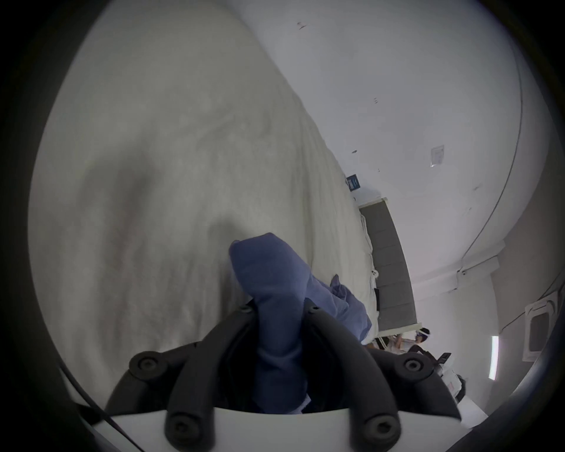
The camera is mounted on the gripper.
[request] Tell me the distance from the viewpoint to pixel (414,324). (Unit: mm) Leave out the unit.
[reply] 753
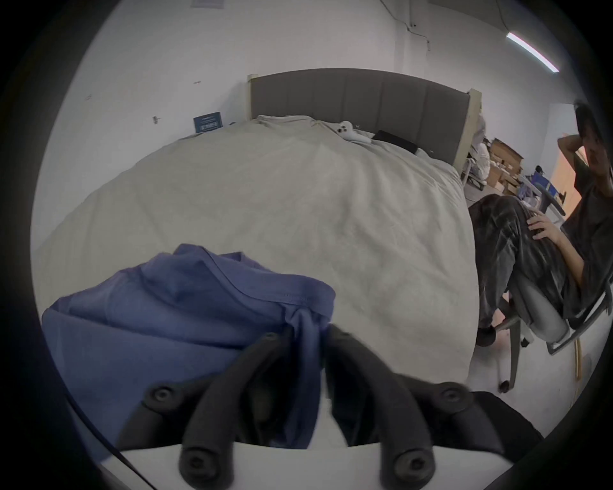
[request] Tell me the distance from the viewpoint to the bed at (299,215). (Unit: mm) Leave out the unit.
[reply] 237
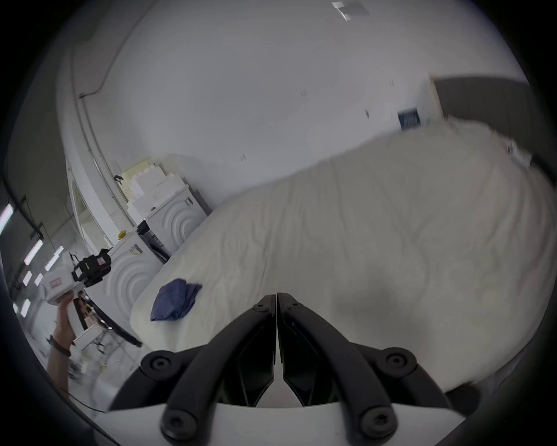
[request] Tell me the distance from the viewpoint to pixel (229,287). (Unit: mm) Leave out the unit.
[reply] 442
